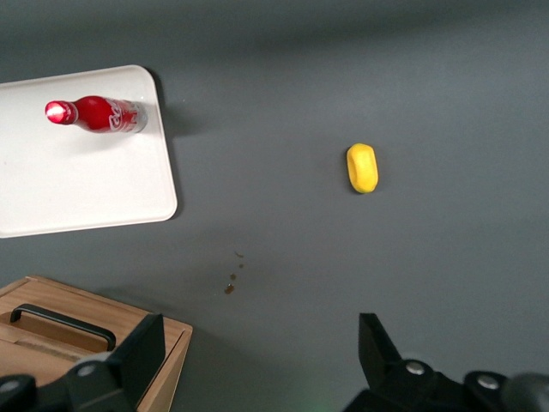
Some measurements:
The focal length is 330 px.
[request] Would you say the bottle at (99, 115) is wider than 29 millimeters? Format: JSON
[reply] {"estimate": true}
